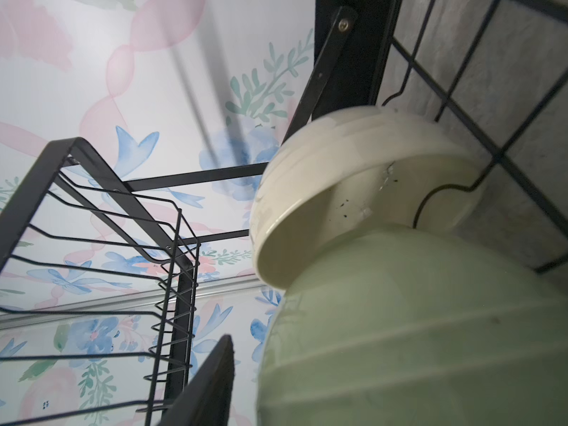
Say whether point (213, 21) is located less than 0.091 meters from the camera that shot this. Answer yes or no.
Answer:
no
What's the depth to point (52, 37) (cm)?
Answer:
22.6 centimeters
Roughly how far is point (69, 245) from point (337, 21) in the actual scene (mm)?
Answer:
590 millimeters
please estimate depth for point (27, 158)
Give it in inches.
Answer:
12.7 inches
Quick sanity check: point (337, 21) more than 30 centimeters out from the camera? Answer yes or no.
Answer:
no
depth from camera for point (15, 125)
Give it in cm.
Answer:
28.7 centimeters
